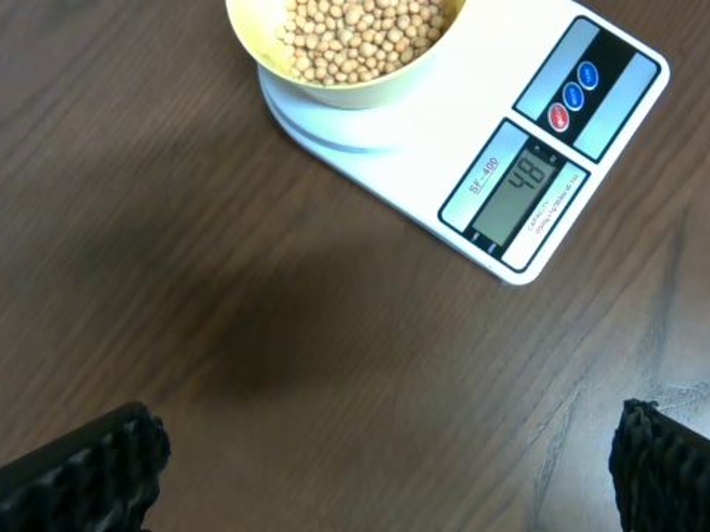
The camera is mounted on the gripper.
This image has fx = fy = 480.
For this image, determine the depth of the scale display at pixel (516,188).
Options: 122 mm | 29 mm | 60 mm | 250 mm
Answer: 250 mm
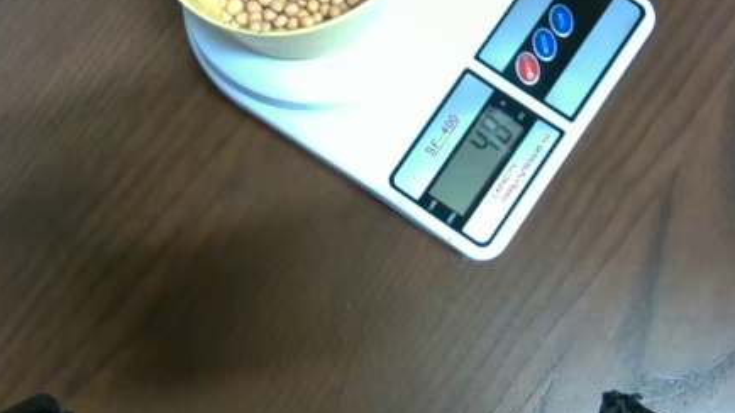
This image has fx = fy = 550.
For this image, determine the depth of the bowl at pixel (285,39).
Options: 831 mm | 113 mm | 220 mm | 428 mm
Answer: 220 mm
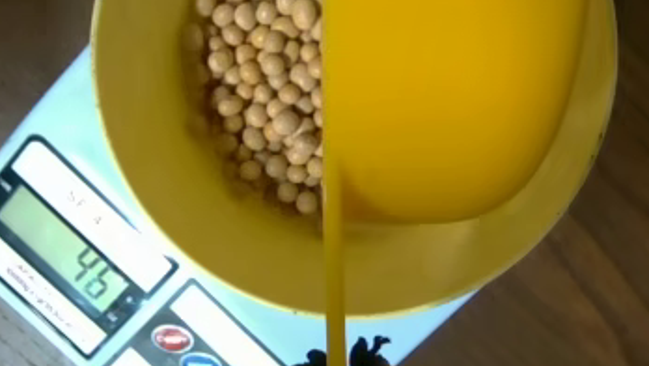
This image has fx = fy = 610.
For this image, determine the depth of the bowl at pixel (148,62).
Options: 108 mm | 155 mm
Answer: 155 mm
